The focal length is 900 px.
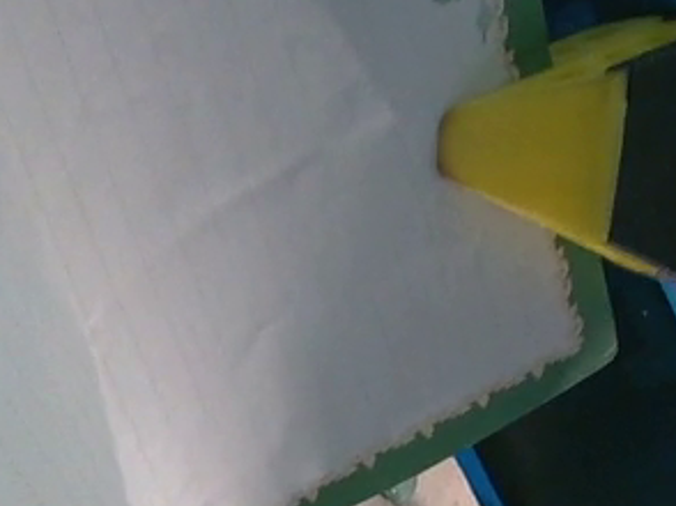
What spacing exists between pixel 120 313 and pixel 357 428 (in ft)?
0.21

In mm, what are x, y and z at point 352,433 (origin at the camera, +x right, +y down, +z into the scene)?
(3, 42, 205)

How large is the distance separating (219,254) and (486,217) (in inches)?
2.46

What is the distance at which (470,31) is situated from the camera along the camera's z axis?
7.68 inches

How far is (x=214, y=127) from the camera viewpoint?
0.18m

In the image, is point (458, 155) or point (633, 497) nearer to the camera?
point (458, 155)

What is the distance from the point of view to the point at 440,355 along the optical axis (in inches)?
8.25

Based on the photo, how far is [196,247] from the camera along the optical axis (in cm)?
18.0

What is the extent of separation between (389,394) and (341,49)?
3.04 inches

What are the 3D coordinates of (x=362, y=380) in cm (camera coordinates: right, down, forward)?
(0.5, 2.9, 20.3)

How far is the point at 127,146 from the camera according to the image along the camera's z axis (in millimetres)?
171

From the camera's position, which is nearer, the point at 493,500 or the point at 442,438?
the point at 442,438

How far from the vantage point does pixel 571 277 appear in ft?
0.71

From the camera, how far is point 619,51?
200 mm

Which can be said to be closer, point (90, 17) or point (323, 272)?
point (90, 17)

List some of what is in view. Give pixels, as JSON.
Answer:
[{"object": "letter", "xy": [44, 334]}]

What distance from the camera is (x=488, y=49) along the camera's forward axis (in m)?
0.20

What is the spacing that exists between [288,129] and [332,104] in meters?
0.01
